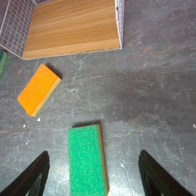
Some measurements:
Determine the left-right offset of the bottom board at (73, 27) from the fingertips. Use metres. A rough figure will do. left: 0.05 metres
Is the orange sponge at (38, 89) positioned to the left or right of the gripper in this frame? left
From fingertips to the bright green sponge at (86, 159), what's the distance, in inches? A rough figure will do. 5 inches
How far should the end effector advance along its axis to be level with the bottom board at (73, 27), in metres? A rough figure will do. 0.28 metres
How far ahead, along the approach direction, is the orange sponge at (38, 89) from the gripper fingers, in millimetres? 196 millimetres
